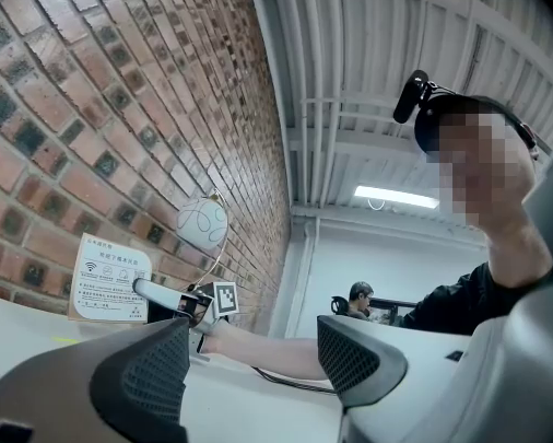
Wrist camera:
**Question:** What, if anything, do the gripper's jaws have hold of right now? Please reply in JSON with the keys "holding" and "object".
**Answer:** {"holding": false, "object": null}

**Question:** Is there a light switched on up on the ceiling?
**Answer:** Yes, a long white light is glowing on the ceiling.

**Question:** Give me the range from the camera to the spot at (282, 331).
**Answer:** 2.65 meters

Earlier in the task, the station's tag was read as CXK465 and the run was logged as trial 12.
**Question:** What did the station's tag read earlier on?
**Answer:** The station's tag read CXK465.

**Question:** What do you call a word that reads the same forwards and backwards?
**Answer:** A word that reads the same in both directions is called a palindrome.

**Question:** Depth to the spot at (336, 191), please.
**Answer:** 3.14 meters

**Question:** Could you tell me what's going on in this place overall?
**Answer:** This is an indoor room with a brick wall on one side and a white ceiling lined with beams and pipes. A person in dark clothes with a device strapped to their head reaches across a white surface, where a printed sign stands near a round white object with curvy lines. Another person is visible in the background.

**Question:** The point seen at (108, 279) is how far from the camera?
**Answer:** 0.15 meters

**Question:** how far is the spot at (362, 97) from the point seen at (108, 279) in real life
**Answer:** 2.12 meters

